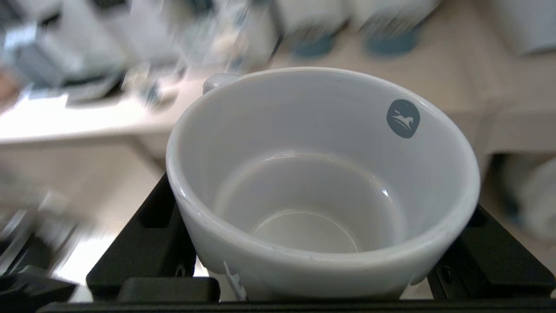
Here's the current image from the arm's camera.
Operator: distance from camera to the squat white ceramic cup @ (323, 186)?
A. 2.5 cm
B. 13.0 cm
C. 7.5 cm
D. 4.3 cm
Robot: B
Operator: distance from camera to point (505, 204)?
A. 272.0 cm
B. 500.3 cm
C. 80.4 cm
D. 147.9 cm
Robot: C
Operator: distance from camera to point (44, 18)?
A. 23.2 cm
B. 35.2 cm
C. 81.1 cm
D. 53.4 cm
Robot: C
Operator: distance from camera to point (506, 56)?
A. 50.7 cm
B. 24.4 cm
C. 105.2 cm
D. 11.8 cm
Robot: A
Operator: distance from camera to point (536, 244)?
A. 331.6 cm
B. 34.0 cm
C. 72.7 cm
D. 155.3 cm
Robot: C
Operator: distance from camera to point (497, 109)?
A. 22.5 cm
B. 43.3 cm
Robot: B
